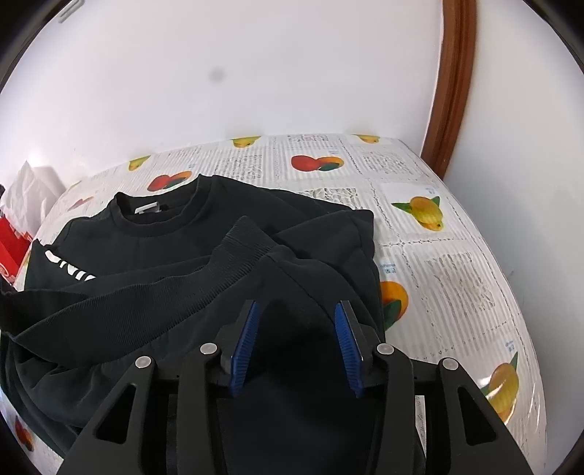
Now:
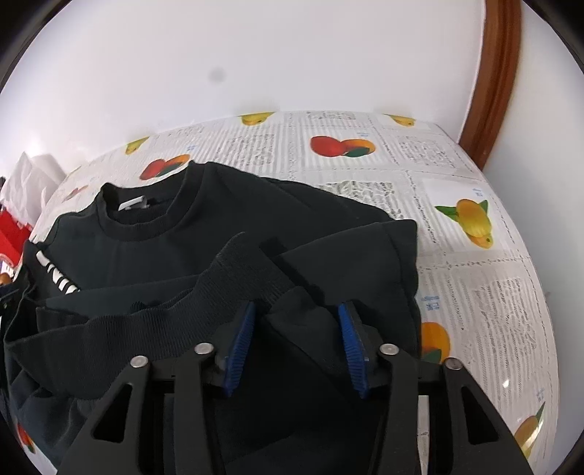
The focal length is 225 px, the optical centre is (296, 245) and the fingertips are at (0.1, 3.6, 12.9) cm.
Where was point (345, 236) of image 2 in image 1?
[317, 221]
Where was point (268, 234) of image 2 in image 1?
[264, 222]
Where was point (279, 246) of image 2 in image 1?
[273, 229]
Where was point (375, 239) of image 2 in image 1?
[341, 220]
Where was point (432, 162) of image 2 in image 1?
[391, 171]
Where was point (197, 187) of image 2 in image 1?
[207, 194]
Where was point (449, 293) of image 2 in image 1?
[404, 262]
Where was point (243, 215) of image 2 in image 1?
[242, 213]
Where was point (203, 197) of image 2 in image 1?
[211, 201]
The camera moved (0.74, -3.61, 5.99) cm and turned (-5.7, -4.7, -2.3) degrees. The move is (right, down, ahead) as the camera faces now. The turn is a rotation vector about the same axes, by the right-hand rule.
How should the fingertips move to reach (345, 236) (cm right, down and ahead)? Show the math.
Same point in image 1: (317, 221)
Lens distortion: small
With the camera's turn undone = (317, 221) rotated by (5.7, 4.7, 2.3) degrees = (338, 199)
Parallax in y = 199 - 236 = -37 px
Pixels from centre = 199 - 245 = -46 px
Depth = (focal length · move down - pixels from centre · move ahead) / parallax = (225 · (-3.61) - (-46) · 5.99) / (-37) = (-812.25 - (-275.54)) / (-37) = -536.71 / (-37) = 14.5 cm
Right of the camera = (x - centre x) · depth / focal length = (345 - 296) · 14.5 / 225 = 3.2 cm
Down from the camera = (y - centre y) · depth / focal length = (236 - 245) · 14.5 / 225 = -0.6 cm
Offset = (right, down, depth) - fingertips = (3.2, -0.6, 14.5) - (0.1, 3.6, 12.9) = (3.1, -4.2, 1.6) cm
Is that point where the fingertips would close? no
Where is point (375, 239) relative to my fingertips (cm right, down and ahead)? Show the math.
Same point in image 1: (341, 220)
Lens distortion: small
With the camera's turn undone = (341, 220) rotated by (5.7, 4.7, 2.3) degrees = (363, 199)
Parallax in y = 199 - 239 = -40 px
Pixels from centre = 199 - 245 = -46 px
Depth = (focal length · move down - pixels from centre · move ahead) / parallax = (225 · (-3.61) - (-46) · 5.99) / (-40) = (-812.25 - (-275.54)) / (-40) = -536.71 / (-40) = 13.4 cm
Right of the camera ≈ 4.9 cm
Down from the camera ≈ -0.4 cm
Offset = (right, down, depth) - fingertips = (4.9, -0.4, 13.4) - (0.1, 3.6, 12.9) = (4.8, -4.0, 0.5) cm
Is that point where the fingertips would close? no
